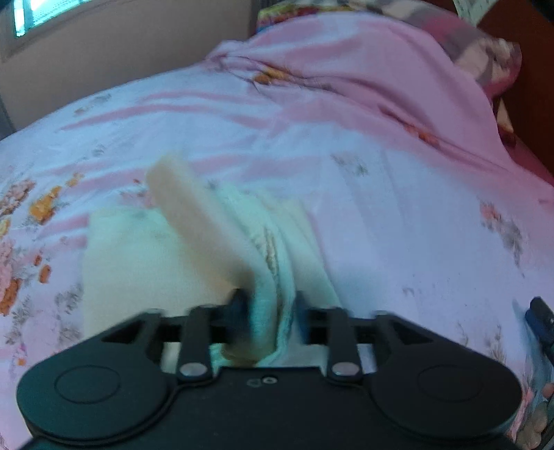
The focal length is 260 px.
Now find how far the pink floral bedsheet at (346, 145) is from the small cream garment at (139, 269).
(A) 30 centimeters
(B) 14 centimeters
A
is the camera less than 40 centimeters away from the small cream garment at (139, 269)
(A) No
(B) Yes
B
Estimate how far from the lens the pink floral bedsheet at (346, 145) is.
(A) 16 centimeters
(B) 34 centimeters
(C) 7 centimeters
B
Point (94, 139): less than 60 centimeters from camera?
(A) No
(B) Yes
B
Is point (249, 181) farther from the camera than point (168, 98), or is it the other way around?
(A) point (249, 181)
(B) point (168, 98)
B
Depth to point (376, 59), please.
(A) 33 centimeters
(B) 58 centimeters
A
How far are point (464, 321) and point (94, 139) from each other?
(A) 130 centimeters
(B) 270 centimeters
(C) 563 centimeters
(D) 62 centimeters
D
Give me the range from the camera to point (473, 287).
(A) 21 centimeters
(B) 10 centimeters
A
